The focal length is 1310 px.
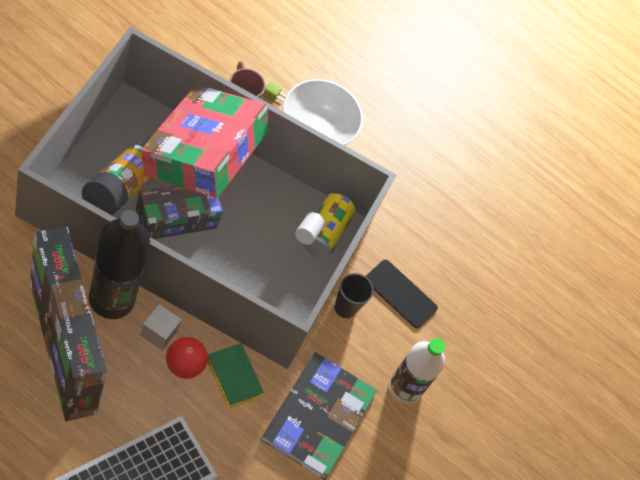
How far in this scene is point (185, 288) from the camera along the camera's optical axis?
7.936 ft

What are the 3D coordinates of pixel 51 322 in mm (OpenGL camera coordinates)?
(-468, -144, -2275)

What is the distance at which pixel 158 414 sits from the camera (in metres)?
2.38

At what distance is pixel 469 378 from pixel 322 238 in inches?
15.70

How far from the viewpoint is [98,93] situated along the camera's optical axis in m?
2.56

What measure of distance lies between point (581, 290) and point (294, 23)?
85.5 cm

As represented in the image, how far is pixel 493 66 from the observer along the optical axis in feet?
9.73

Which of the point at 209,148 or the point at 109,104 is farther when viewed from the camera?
the point at 109,104

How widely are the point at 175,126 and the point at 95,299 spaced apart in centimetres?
36.2

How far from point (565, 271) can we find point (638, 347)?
0.708ft

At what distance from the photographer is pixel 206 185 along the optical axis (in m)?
2.42

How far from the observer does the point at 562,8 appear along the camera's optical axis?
3101mm

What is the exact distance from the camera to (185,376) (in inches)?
93.89

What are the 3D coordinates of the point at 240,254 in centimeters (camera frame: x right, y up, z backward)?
(-15.7, -2.9, -257.5)

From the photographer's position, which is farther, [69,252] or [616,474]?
[616,474]

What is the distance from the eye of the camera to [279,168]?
2.69m

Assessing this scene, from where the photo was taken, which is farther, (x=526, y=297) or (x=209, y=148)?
(x=526, y=297)
